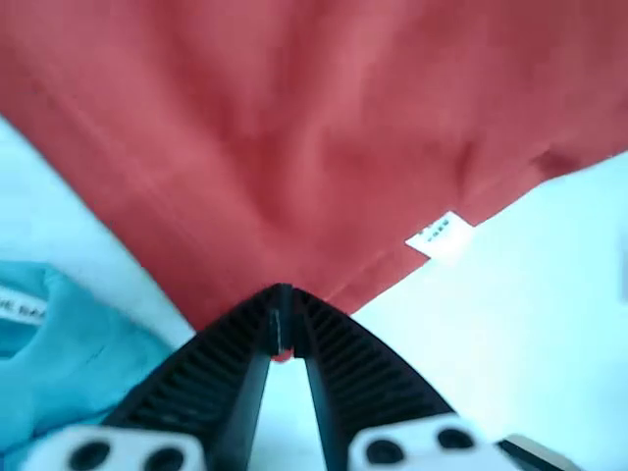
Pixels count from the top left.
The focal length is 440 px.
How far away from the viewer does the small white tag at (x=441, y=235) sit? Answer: About 5.3 inches.
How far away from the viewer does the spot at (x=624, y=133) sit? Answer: About 4.8 inches.
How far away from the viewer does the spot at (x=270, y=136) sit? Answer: About 4.9 inches.
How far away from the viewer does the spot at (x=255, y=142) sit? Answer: About 4.9 inches.
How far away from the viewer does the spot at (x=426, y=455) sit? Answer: About 2.8 inches.
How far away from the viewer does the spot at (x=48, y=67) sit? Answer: About 4.5 inches.
